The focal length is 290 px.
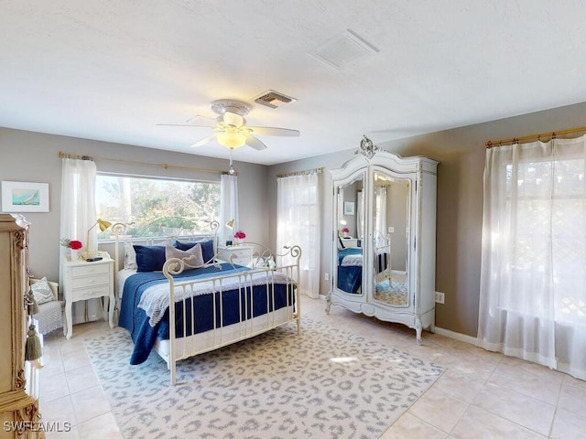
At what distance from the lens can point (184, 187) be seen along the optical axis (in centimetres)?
467

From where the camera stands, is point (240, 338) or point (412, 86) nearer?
point (412, 86)

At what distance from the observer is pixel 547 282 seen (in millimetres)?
2627

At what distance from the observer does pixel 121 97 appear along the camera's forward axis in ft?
7.89

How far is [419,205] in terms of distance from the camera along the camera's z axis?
315 cm

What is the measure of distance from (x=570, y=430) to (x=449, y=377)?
0.76 metres

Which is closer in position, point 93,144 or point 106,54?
point 106,54

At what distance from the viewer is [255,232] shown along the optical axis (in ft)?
18.1

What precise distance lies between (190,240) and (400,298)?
3140 millimetres

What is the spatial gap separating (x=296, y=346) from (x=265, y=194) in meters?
3.26

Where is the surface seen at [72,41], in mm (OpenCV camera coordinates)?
(-1246, -1007, 1630)

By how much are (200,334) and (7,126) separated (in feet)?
10.6

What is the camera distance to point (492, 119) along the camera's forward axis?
116 inches

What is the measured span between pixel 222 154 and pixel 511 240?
13.1 feet

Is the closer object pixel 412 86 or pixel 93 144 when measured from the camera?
pixel 412 86

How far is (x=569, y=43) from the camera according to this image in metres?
1.64

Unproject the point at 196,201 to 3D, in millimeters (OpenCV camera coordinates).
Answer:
(-1606, -297, 4789)

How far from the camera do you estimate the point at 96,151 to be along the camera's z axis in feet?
12.5

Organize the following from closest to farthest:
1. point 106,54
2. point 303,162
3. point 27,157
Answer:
point 106,54 → point 27,157 → point 303,162

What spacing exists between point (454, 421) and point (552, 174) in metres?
2.26

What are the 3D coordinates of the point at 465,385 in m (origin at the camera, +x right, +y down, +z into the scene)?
(1.41, 1.36, 2.36)

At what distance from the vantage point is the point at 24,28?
1519 millimetres

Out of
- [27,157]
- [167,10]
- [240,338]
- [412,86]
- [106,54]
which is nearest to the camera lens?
[167,10]
